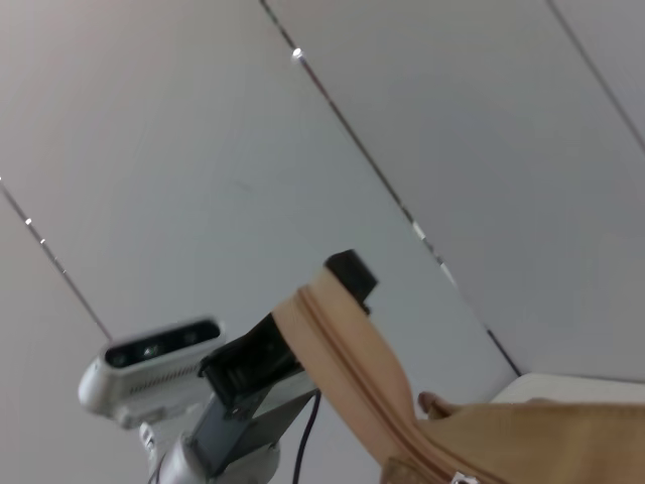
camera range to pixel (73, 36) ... 743 mm
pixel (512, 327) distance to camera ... 792 mm
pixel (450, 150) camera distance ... 696 mm
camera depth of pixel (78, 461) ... 702 mm
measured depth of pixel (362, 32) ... 700 mm
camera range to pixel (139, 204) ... 745 mm
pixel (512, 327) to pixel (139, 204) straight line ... 495 mm
